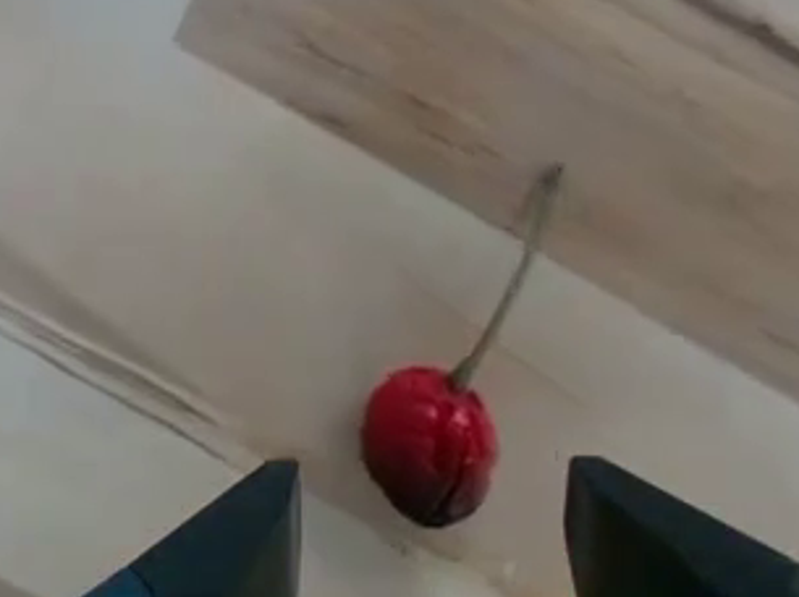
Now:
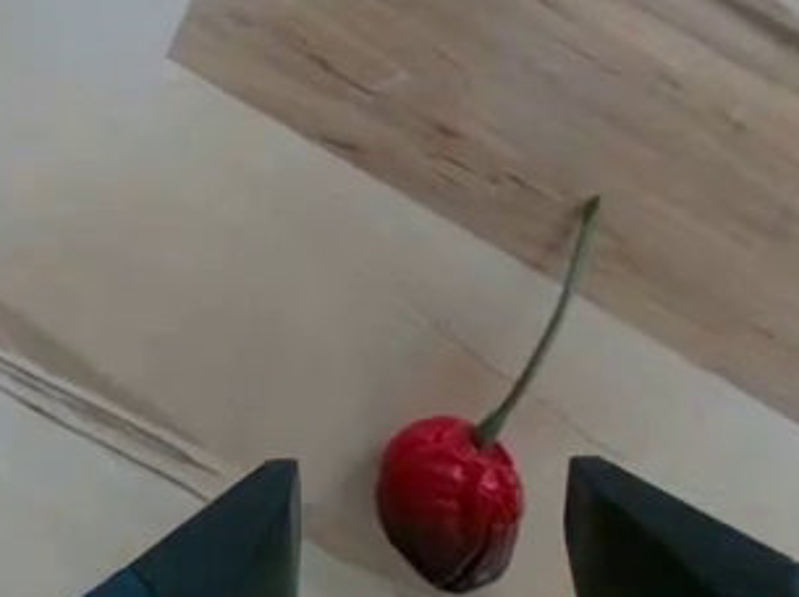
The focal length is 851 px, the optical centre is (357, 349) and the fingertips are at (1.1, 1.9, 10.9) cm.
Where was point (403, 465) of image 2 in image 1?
[384, 409]
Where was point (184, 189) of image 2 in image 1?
[188, 161]
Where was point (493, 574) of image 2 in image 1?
[468, 508]
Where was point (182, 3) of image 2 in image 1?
out of view
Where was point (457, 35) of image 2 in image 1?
[431, 18]
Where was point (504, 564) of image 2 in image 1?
[478, 499]
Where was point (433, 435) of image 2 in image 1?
[412, 382]
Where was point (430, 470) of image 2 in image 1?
[408, 410]
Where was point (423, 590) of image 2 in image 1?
[405, 532]
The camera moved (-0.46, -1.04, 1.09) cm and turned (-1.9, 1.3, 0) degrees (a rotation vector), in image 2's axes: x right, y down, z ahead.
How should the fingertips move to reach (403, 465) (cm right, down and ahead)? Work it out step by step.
In image 1: (384, 409)
Lens distortion: small
Without the rotation = (384, 409) rotated by (1.9, -1.3, 0) degrees = (365, 381)
Disparity in y = 381 - 465 = -84 px
Pixels from centre = 381 - 349 = 32 px
Depth = (focal length * move down - pixels from centre * move ahead) / disparity = (851 * (-1.04) - 32 * 1.09) / (-84) = (-885.04 - 34.88) / (-84) = -919.92 / (-84) = 11.0 cm
Right of the camera = (x - centre x) * depth / focal length = (403 - 357) * 11.0 / 851 = 0.6 cm
Down from the camera = (y - centre y) * depth / focal length = (465 - 349) * 11.0 / 851 = 1.5 cm
Offset = (right, down, depth) - fingertips = (0.6, 1.5, 11.0) - (1.1, 1.9, 10.9) = (-0.5, -0.4, 0.1) cm
Between the fingers? yes
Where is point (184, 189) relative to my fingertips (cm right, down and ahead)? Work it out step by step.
In image 1: (188, 161)
Lens distortion: small
Without the rotation = (188, 161) rotated by (1.9, -1.3, 0) degrees = (166, 130)
Disparity in y = 130 - 189 = -59 px
Pixels from centre = 130 - 349 = -219 px
Depth = (focal length * move down - pixels from centre * move ahead) / disparity = (851 * (-1.04) - (-219) * 1.09) / (-59) = (-885.04 - (-238.71)) / (-59) = -646.33 / (-59) = 11.0 cm
Right of the camera = (x - centre x) * depth / focal length = (184 - 357) * 11.0 / 851 = -2.2 cm
Down from the camera = (y - centre y) * depth / focal length = (189 - 349) * 11.0 / 851 = -2.1 cm
Offset = (right, down, depth) - fingertips = (-2.2, -2.1, 11.0) - (1.1, 1.9, 10.9) = (-3.3, -4.0, 0.1) cm
Between the fingers? no
